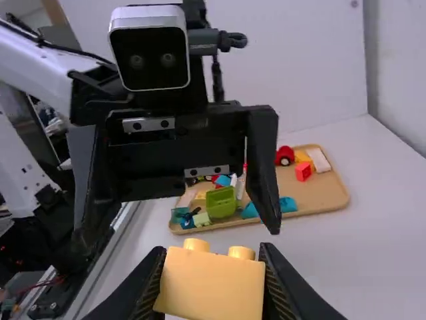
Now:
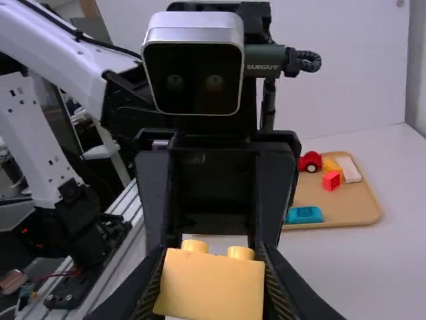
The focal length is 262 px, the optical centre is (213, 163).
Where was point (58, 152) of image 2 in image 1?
[31, 160]
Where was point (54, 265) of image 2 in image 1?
[36, 277]
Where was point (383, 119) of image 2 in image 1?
[349, 111]
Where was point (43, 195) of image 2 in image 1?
[20, 204]
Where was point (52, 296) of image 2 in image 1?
[36, 306]
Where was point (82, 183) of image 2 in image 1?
[59, 189]
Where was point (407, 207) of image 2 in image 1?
[371, 191]
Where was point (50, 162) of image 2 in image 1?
[23, 170]
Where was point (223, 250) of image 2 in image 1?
hidden
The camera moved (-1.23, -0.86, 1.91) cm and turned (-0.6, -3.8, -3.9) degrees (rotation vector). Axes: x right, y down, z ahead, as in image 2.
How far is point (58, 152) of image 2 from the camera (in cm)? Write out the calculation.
Match in image 1: (31, 160)
Lens distortion: small
With the camera's turn undone = (31, 160) rotated by (0.6, 3.8, 3.9) degrees = (56, 146)
Parallax in y = 146 − 152 = -6 px, too small to triangulate
Depth by eye ≈ 40.2 cm
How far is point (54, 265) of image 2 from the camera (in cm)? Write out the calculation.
Match in image 1: (36, 277)
Lens distortion: small
With the camera's turn undone = (36, 277) rotated by (0.6, 3.8, 3.9) degrees = (54, 258)
Parallax in y = 258 − 265 = -7 px, too small to triangulate
Depth by eye ≈ 61.2 cm
